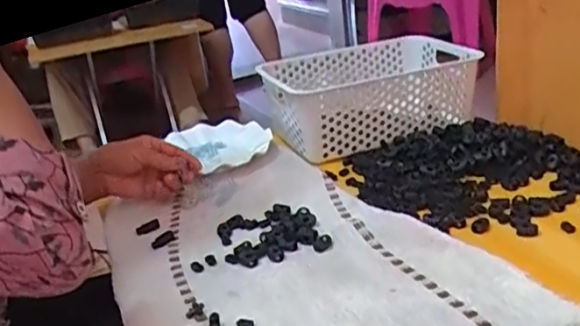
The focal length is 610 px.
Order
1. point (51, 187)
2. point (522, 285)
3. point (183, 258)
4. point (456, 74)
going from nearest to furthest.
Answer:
point (51, 187) < point (522, 285) < point (183, 258) < point (456, 74)

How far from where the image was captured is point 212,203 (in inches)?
30.48

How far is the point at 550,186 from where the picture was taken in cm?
71.4

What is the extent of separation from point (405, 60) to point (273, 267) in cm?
50.3

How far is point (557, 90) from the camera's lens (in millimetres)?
836

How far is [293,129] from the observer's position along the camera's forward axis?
0.847 meters

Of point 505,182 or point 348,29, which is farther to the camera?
point 348,29

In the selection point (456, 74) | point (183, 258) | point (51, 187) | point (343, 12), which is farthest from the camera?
point (343, 12)

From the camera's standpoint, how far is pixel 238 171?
0.858 m

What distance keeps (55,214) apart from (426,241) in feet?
1.180

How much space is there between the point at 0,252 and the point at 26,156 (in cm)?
7.1

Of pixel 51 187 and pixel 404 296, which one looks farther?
pixel 404 296

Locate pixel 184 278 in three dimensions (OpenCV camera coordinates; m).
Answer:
(-0.109, 0.119, 0.632)

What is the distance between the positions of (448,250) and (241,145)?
434mm

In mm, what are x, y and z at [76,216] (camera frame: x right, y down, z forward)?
(-166, 42, 477)

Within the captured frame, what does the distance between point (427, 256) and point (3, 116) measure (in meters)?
0.403

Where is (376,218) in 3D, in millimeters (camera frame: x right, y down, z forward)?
(95, 61, 677)

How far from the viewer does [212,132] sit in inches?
37.74

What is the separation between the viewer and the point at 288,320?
0.558 m

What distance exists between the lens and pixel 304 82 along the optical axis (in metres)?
0.959

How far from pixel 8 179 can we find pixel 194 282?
0.237m

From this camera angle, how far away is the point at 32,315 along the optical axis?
71.4cm

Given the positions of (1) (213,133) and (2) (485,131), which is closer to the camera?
(2) (485,131)
